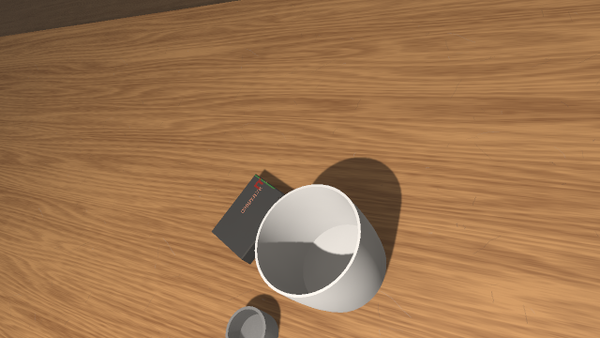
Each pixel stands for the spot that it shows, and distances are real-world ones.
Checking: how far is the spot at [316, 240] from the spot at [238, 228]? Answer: 0.06 m.
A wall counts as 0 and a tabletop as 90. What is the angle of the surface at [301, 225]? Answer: 5 degrees.
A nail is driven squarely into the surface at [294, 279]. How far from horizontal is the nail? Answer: 7 degrees.
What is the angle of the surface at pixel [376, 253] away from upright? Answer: 4 degrees.
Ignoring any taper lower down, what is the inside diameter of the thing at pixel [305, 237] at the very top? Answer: 0.07 m.
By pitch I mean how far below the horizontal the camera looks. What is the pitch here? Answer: 50 degrees.
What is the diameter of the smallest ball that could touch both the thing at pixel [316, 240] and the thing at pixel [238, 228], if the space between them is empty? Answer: 0.03 m.
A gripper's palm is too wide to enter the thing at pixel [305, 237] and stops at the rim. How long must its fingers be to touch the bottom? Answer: 0.05 m.
